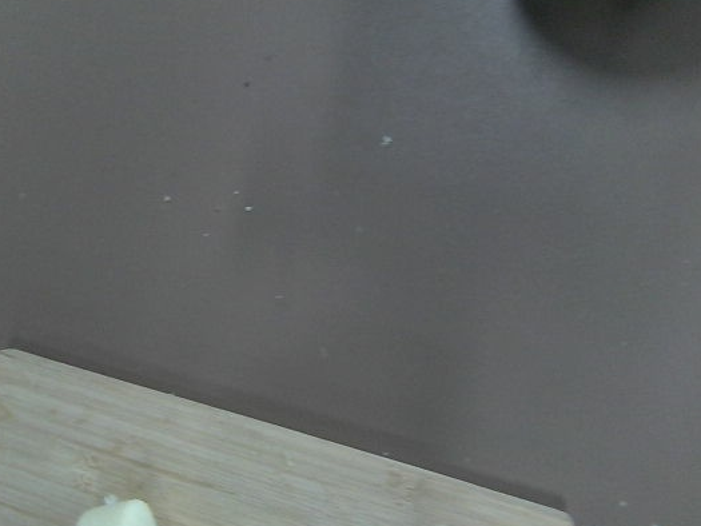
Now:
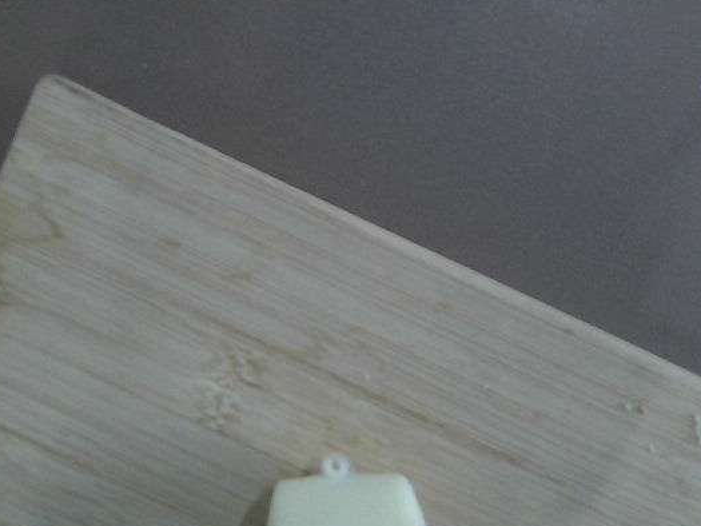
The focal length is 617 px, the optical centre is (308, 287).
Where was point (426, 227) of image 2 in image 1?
[168, 382]
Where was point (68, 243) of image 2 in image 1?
[14, 418]
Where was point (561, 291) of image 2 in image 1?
[233, 401]
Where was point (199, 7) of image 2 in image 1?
[60, 304]
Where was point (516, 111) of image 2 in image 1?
[198, 323]
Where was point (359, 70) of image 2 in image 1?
[129, 317]
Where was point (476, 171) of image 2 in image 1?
[186, 353]
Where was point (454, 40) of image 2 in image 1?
[166, 297]
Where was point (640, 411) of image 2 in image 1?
[261, 454]
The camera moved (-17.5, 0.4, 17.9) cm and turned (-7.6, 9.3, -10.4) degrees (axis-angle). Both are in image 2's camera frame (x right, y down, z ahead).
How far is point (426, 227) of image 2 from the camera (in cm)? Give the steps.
Same point in image 1: (168, 382)
Lens distortion: small
Corrected for the turn = (168, 382) rotated by (7.6, -9.3, 10.4) degrees = (52, 265)
Disparity in x = 52 − 426 = -374 px
Pixels from centre = 52 − 308 = -256 px
Depth = (focal length × move right − pixels from centre × move ahead) ÷ disparity = (617 × (-17.5) − (-256) × 17.9) ÷ (-374) = (-10797.5 − (-4582.4)) ÷ (-374) = -6215.1 ÷ (-374) = 16.6 cm
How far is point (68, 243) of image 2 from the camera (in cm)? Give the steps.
Same point in image 1: (14, 418)
Lens distortion: small
Corrected for the turn = (14, 418) rotated by (7.6, -9.3, 10.4) degrees = (-128, 274)
Disparity in x = -128 − 68 = -196 px
Pixels from centre = -128 − 308 = -436 px
Depth = (focal length × move right − pixels from centre × move ahead) ÷ disparity = (617 × (-17.5) − (-436) × 17.9) ÷ (-196) = (-10797.5 − (-7804.4)) ÷ (-196) = -2993.1 ÷ (-196) = 15.3 cm
